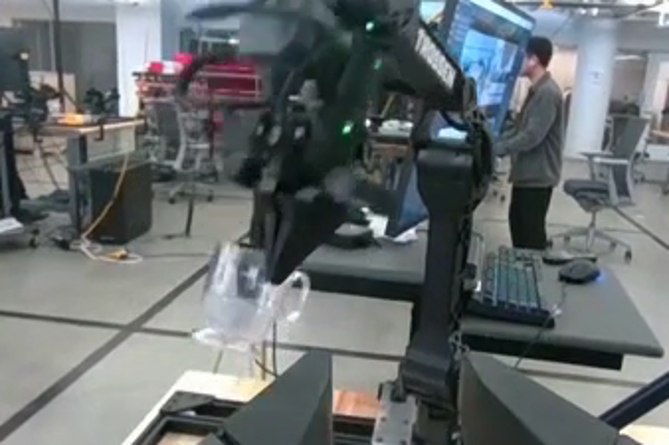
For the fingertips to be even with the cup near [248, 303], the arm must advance 37.9 cm.
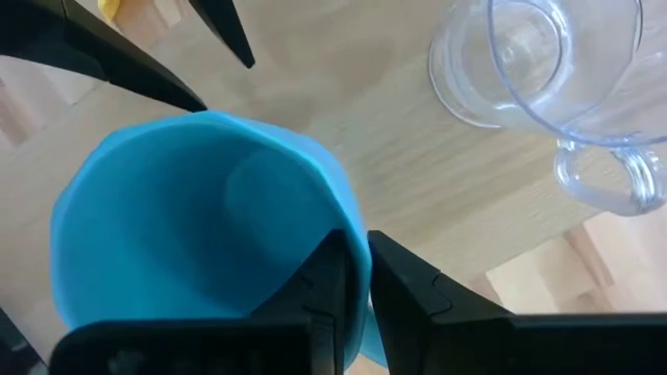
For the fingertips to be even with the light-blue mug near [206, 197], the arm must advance 4.4 cm.
